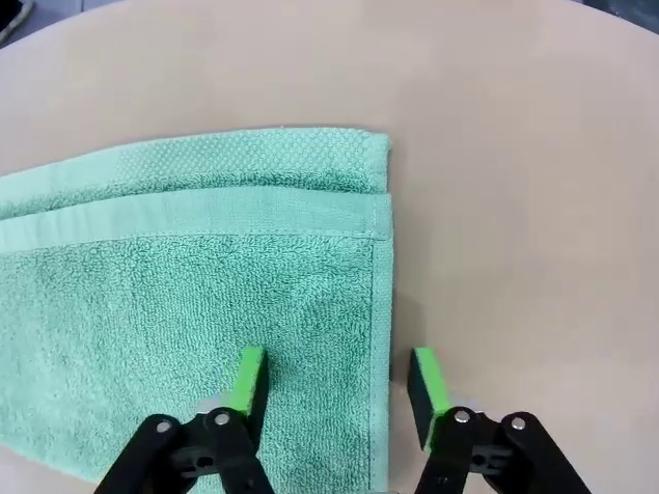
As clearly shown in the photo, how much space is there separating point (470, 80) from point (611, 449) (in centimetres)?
21.1

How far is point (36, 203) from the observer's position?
163mm

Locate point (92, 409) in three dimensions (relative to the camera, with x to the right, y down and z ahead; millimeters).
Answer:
(-131, 89, 166)

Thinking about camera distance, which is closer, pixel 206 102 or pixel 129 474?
pixel 129 474

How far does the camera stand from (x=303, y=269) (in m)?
0.143

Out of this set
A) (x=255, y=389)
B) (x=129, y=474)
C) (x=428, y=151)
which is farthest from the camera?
(x=428, y=151)

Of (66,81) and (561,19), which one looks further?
(66,81)

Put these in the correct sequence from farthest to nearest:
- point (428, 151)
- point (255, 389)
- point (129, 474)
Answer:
point (428, 151) > point (255, 389) > point (129, 474)

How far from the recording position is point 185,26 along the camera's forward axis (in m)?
0.143

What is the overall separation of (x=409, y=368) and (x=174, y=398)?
4.27 inches

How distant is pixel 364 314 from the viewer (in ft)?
0.466

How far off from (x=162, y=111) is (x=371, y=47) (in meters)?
0.094

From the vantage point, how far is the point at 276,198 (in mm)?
141

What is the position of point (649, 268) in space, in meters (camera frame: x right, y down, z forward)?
(0.153, 0.009, 0.134)

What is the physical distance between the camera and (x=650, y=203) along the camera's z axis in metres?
0.130

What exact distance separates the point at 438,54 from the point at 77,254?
18.6cm

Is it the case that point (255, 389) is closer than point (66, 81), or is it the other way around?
point (255, 389)

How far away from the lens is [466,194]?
14.1 centimetres

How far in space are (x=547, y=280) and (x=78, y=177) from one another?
224mm

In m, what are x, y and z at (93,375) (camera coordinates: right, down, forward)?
(-0.124, 0.066, 0.163)

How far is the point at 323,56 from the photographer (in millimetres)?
139

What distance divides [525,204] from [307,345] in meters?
0.105

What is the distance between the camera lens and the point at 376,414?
5.69 inches
